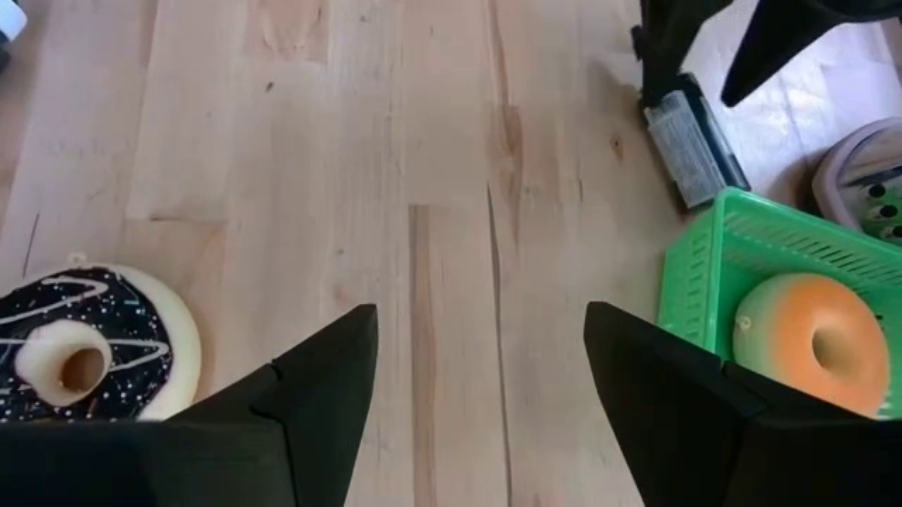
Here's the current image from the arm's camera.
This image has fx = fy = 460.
Splitting the photo down the middle, which half would be safe to throw away if the part of the green basket at 753,240 is needed, right or left? left
If the donut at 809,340 were shoved to the right across the picture, would it head toward the edge or the middle? the edge
Should a hand pushing the donut toward the gripper rest on its left side, camera's view? no
